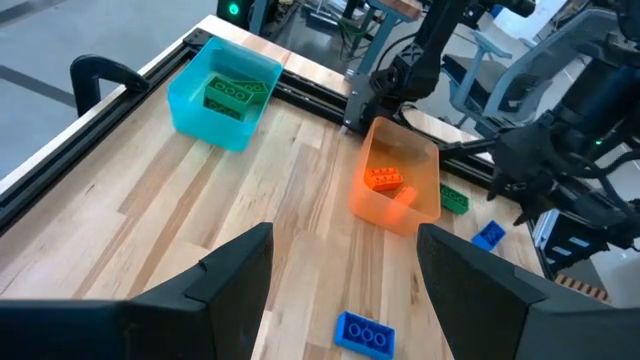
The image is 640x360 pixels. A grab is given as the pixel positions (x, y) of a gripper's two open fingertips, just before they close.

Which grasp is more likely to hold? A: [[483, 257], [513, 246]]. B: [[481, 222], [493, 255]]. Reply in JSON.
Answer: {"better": "B", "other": "slips"}

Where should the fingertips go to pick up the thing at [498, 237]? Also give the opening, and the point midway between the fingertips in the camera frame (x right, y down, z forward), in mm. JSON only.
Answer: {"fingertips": [[473, 227], [495, 251]], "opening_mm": 52, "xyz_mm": [282, 98, 560]}

